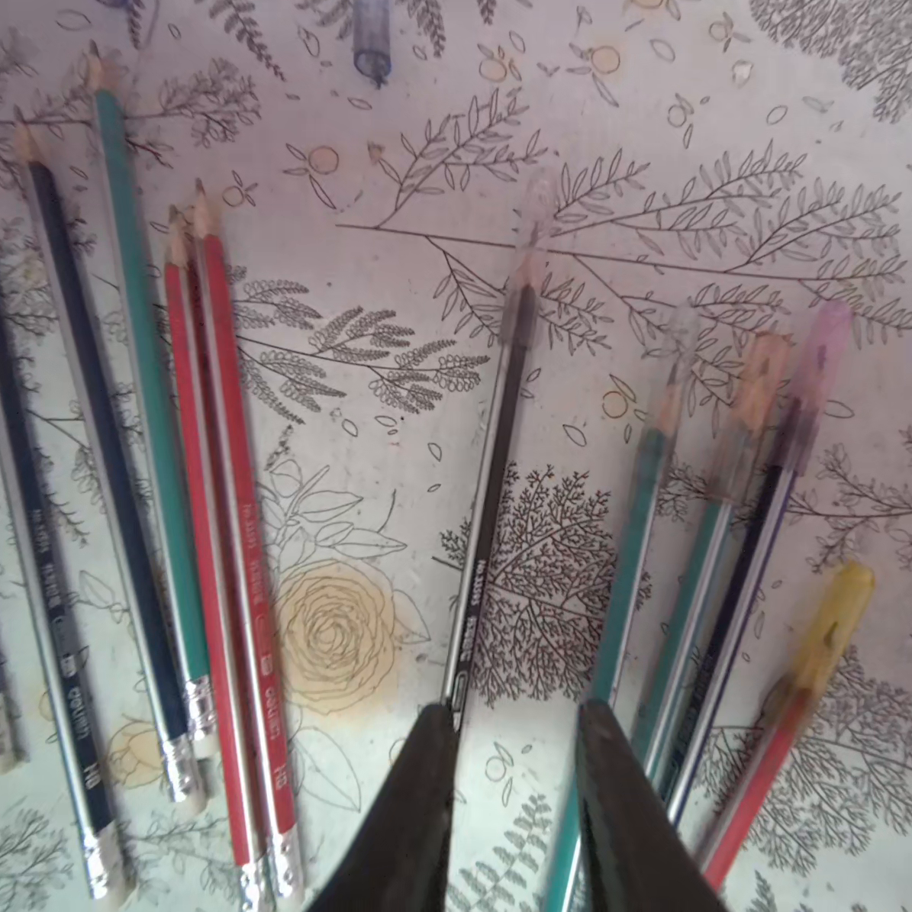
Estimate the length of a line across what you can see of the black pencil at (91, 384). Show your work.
Actual size: about 18.0 cm
Endpoints: (30, 129), (195, 812)
Size in the image = sqrt((195 - 30)^2 + (812 - 129)^2) = 703 px
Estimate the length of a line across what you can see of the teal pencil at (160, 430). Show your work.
Actual size: about 18.4 cm
Endpoints: (103, 63), (211, 755)
Size in the image = sqrt((211 - 103)^2 + (755 - 63)^2) = 700 px
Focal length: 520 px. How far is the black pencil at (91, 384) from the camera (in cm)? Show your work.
Distance from the camera = focal length * actual size / size in the image = 520 * 18.0 / 703 = 13.3 cm
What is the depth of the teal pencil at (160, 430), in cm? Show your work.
Distance from the camera = focal length * actual size / size in the image = 520 * 18.4 / 700 = 13.7 cm
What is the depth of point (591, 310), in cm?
15.0
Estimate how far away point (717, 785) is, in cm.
14.4
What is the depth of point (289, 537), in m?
0.143
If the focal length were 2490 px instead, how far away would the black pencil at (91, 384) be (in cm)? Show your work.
Distance from the camera = focal length * actual size / size in the image = 2490 * 18.0 / 703 = 63.8 cm
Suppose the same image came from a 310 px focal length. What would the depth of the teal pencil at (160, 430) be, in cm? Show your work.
Distance from the camera = focal length * actual size / size in the image = 310 * 18.4 / 700 = 8.1 cm
